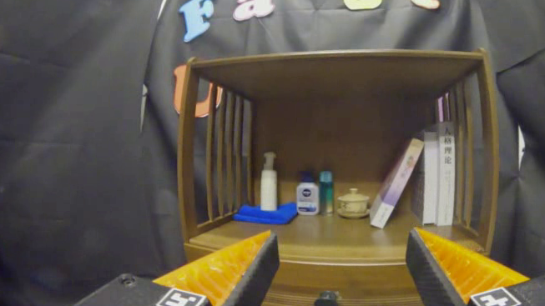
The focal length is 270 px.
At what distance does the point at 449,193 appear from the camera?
47.6 centimetres

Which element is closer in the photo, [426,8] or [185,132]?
[185,132]

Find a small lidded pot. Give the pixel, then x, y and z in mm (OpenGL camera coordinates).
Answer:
(353, 203), at (195, -146, -637)

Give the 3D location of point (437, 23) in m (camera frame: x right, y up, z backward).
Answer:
(0.680, 0.644, -0.864)

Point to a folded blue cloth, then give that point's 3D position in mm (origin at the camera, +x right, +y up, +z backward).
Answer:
[266, 213], at (-20, -170, -644)

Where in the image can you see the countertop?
[329,237]

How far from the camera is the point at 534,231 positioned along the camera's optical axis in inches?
22.17

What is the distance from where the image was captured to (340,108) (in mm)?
724

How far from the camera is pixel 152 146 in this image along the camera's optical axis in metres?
1.278

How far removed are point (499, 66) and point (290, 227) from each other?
1.058 meters

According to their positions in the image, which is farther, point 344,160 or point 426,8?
point 426,8

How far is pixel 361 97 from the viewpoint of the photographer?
26.68 inches

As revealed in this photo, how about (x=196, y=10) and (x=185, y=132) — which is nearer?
(x=185, y=132)

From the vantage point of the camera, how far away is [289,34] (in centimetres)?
109.5

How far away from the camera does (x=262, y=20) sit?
44.80 inches

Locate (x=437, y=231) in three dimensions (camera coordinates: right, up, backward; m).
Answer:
(0.326, -0.199, -0.457)

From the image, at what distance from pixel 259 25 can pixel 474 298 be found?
1.322m

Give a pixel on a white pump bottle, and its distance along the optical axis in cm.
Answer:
[269, 181], 74.1 cm

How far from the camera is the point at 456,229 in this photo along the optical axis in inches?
17.40

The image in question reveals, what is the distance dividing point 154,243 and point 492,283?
4.844ft

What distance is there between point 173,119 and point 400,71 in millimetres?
1081
